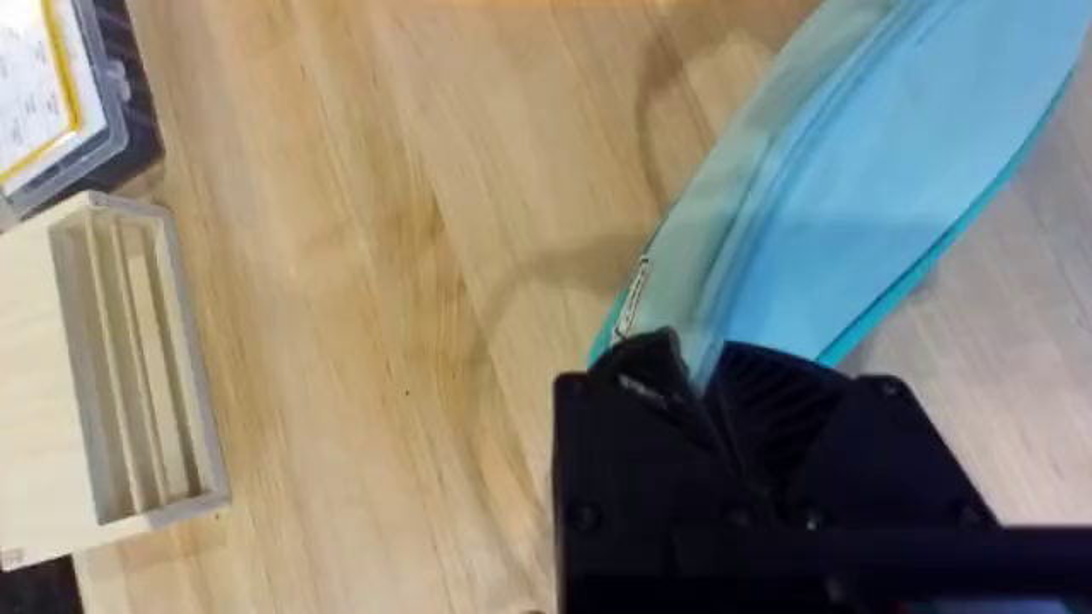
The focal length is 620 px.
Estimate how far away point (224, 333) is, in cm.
36.6
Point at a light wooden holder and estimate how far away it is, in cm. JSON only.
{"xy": [128, 365], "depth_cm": 34.0}
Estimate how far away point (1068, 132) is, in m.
0.242
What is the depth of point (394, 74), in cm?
34.6
